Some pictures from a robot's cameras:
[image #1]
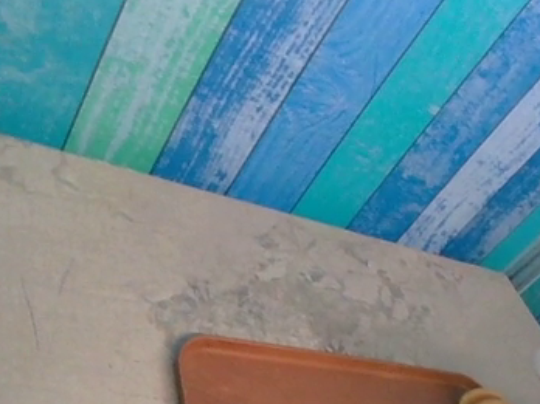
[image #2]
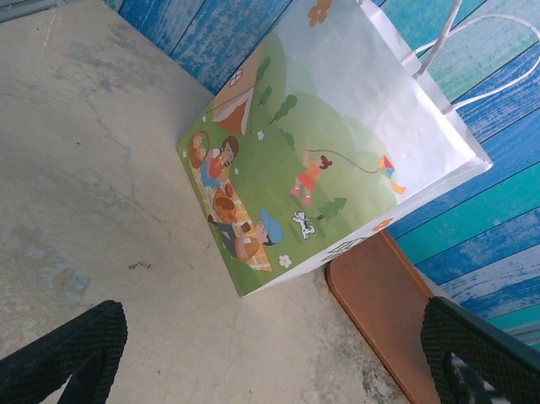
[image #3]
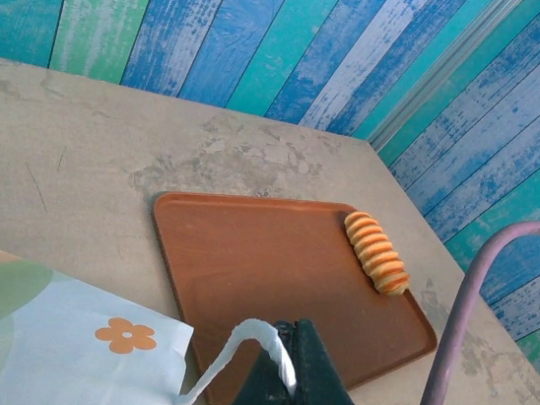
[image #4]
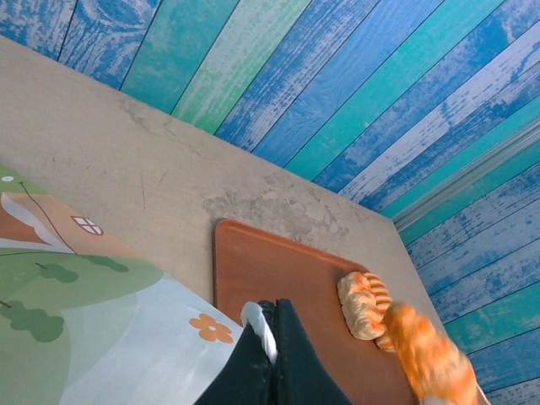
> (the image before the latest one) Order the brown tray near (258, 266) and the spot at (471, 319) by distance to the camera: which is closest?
the brown tray near (258, 266)
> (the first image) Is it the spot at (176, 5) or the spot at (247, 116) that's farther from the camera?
That would be the spot at (247, 116).
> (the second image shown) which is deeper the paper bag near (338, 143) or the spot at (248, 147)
My answer is the spot at (248, 147).
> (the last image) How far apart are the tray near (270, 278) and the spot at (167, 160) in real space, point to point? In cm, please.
My estimate is 24.4 cm.
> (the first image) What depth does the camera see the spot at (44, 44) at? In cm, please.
It's about 54.3 cm away.
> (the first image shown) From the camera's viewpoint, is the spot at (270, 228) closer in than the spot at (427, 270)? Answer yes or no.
Yes.
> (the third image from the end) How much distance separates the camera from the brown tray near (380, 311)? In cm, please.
Estimated at 53.0 cm.
